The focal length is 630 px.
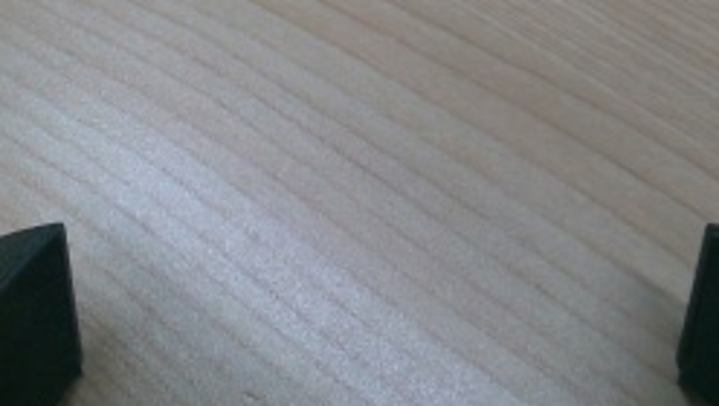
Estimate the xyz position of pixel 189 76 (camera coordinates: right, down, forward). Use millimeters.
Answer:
(-32, -24, 119)

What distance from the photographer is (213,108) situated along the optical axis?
116 millimetres

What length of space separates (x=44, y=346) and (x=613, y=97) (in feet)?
0.343

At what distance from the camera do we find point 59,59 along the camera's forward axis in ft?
0.391

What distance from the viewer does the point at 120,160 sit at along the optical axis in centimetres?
11.0

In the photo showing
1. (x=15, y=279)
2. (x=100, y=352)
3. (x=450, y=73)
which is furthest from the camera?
(x=450, y=73)

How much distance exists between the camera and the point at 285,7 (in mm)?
127

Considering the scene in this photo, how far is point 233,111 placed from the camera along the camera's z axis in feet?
0.379

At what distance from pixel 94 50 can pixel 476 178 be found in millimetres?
77

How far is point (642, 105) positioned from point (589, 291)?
0.040m

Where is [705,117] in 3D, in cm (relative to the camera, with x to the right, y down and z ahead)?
(6.4, -1.6, 12.0)

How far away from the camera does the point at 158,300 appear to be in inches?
3.89

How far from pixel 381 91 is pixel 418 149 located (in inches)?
0.56

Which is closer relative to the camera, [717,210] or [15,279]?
[15,279]

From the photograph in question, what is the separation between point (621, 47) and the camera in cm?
12.7

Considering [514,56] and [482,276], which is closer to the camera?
[482,276]

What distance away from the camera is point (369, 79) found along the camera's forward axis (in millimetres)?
120

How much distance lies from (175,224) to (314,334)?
0.030m

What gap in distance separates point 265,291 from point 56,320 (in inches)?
1.32

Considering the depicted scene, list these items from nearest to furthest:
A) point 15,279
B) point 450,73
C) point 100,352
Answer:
point 15,279 < point 100,352 < point 450,73

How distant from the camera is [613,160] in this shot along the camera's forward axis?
115 millimetres

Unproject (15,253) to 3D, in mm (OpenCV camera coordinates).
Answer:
(-40, 6, 70)
